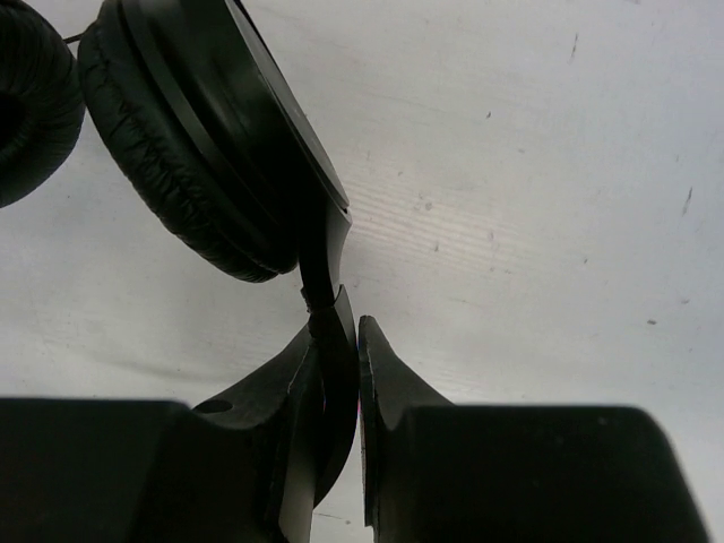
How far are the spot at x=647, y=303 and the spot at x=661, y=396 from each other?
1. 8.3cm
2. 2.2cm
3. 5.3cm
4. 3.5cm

3

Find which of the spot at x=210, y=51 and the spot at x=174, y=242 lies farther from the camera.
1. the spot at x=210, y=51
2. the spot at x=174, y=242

2

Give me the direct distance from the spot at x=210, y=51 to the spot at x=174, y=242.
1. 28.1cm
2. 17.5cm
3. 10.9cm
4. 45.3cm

2

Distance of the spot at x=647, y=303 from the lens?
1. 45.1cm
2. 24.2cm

2

